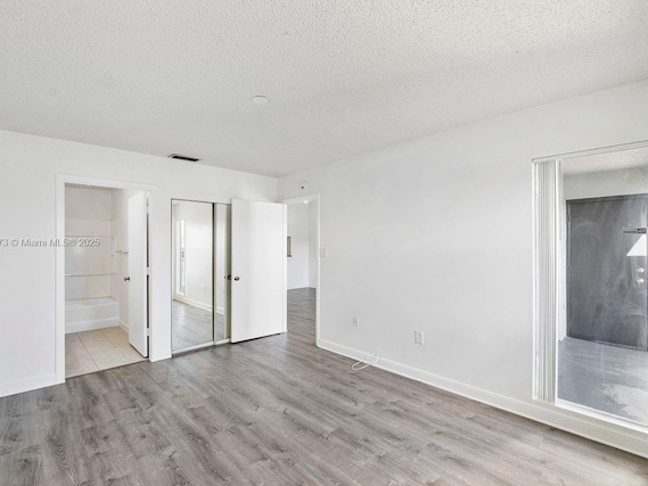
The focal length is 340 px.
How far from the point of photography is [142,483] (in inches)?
78.2

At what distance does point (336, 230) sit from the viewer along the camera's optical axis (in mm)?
4466

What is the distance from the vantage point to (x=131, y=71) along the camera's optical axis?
6.98 ft

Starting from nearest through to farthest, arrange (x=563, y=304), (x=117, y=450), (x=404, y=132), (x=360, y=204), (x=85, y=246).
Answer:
1. (x=117, y=450)
2. (x=563, y=304)
3. (x=404, y=132)
4. (x=360, y=204)
5. (x=85, y=246)

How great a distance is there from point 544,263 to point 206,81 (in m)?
2.93

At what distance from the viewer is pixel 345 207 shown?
4341 mm

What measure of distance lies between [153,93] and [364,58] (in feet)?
5.10

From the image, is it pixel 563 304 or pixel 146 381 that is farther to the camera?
pixel 146 381

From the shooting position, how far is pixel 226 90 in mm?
2401

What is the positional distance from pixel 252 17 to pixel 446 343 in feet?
10.1

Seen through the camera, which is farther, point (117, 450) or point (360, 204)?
point (360, 204)

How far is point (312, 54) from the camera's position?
1.95 meters

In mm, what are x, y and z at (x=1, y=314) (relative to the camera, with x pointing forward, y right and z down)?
(3163, -3030, 674)

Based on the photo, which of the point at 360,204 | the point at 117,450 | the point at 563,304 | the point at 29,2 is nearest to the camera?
the point at 29,2

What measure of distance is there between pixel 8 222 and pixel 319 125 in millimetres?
3092

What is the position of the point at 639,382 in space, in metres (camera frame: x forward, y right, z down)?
(2.45, 2.28, 1.01)

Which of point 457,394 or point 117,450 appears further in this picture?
point 457,394

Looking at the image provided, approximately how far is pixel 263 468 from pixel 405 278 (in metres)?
2.23

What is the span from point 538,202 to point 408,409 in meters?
2.06

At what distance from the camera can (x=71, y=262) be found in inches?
235

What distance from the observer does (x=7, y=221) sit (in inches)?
126

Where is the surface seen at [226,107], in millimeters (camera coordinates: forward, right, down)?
(2699, -783, -1084)

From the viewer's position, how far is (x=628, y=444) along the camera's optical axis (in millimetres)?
2309
